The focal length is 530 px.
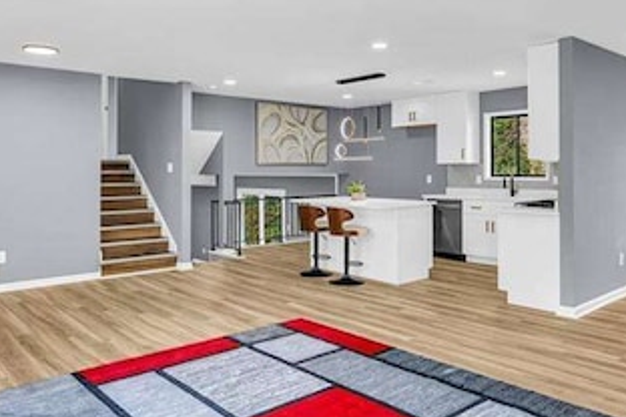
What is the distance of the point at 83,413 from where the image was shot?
297 cm

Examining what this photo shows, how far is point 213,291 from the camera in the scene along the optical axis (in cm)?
585

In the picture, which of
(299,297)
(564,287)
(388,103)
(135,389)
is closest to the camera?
(135,389)

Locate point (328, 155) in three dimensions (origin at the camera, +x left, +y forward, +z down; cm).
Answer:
(-31, 1033, -109)

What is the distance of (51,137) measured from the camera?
6.11m

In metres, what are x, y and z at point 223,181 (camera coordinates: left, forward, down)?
(1.50, 9.08, -0.51)

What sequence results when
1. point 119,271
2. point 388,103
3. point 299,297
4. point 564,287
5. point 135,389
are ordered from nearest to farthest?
point 135,389, point 564,287, point 299,297, point 119,271, point 388,103

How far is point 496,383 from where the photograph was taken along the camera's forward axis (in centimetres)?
325

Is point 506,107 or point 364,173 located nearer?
point 506,107

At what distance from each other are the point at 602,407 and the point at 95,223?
555 cm

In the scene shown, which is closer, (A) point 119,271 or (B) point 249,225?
(A) point 119,271

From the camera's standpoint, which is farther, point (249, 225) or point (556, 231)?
point (249, 225)

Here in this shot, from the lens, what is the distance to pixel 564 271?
461 centimetres

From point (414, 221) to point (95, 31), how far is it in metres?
3.85

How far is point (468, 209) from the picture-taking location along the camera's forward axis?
736 centimetres

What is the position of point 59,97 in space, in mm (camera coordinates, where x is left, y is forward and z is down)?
(2899, 6128, -1310)

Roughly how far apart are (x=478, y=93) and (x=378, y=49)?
3433 mm

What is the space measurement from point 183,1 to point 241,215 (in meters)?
5.48

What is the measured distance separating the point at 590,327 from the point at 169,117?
566 centimetres

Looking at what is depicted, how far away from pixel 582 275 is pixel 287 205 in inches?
231

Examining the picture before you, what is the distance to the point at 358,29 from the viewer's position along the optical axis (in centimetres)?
418

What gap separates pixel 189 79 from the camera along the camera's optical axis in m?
6.79

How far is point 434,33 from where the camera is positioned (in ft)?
14.1
